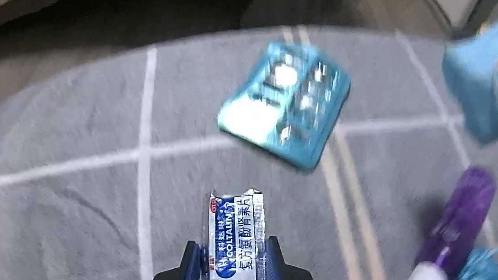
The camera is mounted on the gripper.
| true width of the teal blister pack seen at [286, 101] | 2.7 inches |
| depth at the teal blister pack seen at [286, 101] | 7.0 inches |
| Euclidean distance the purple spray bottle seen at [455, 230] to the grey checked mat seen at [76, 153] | 9.8 inches |
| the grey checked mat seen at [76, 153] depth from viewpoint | 6.7 inches |
